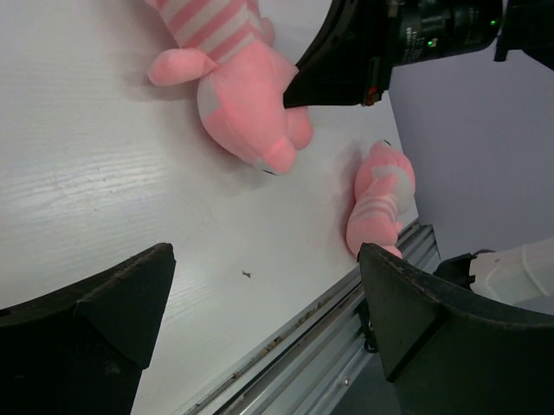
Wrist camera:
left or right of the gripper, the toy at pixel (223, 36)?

Left!

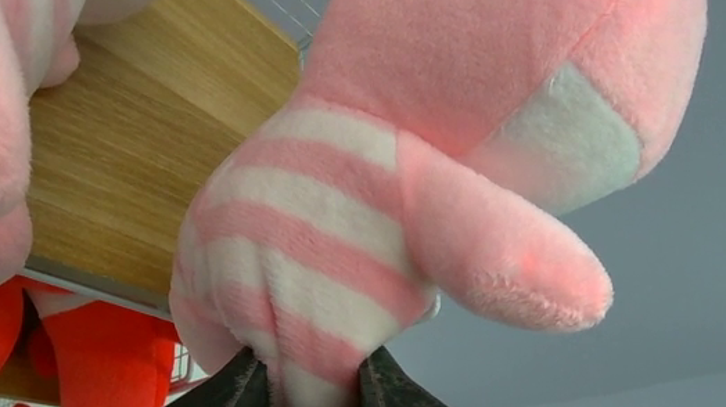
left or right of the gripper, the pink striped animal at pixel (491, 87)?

Right!

